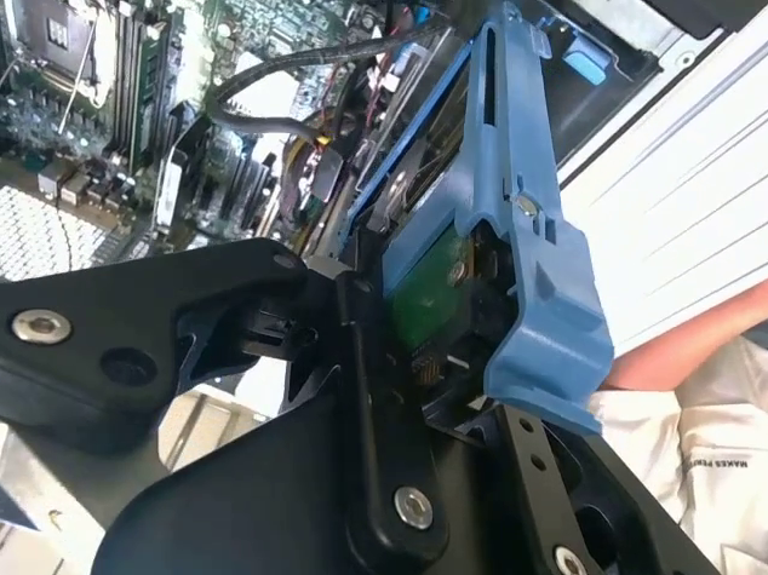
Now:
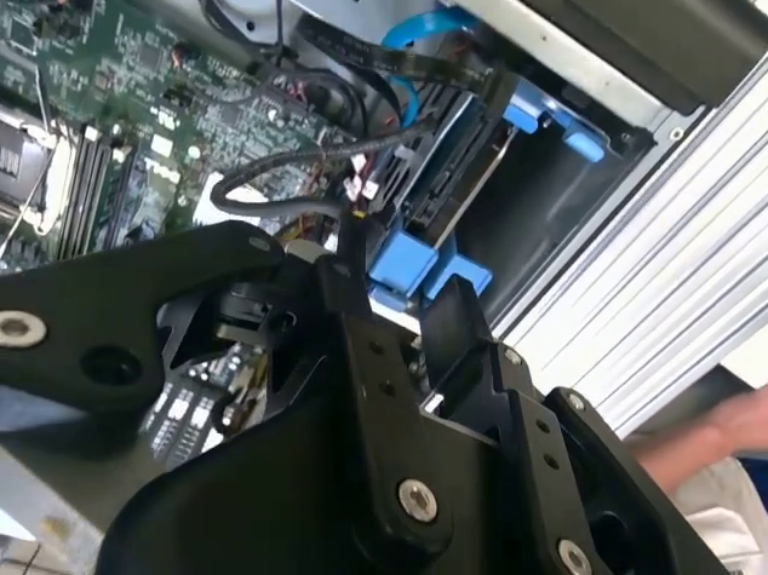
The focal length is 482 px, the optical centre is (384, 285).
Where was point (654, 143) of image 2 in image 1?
[660, 69]
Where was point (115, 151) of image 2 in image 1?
[149, 29]
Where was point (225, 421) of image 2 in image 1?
hidden
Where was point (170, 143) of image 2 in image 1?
[201, 19]
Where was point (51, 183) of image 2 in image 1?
[98, 56]
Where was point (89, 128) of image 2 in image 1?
[122, 3]
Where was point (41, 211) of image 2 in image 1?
[94, 84]
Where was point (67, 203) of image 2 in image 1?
[115, 77]
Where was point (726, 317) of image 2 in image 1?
out of view
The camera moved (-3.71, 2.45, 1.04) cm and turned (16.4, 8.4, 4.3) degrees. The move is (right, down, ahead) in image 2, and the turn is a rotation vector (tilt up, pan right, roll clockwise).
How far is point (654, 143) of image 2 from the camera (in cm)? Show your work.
In image 1: (660, 69)
Lens distortion: small
Corrected for the turn = (660, 69) rotated by (-16.4, -8.4, -4.3) degrees = (546, 213)
Disparity in x = 546 − 654 = -108 px
Pixels from centre = 546 − 384 = 162 px
Depth = (focal length × move right − pixels from centre × move ahead) / disparity = (482 × (-3.71) − 162 × 1.04) / (-108) = (-1788.22 − 168.48) / (-108) = -1956.7 / (-108) = 18.1 cm
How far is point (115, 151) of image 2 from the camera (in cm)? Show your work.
In image 1: (149, 29)
Lens distortion: small
Corrected for the turn = (149, 29) rotated by (-16.4, -8.4, -4.3) degrees = (70, 192)
Disparity in x = 70 − 115 = -45 px
Pixels from centre = 70 − 384 = -314 px
Depth = (focal length × move right − pixels from centre × move ahead) / disparity = (482 × (-3.71) − (-314) × 1.04) / (-45) = (-1788.22 − (-326.56)) / (-45) = -1461.66 / (-45) = 32.5 cm
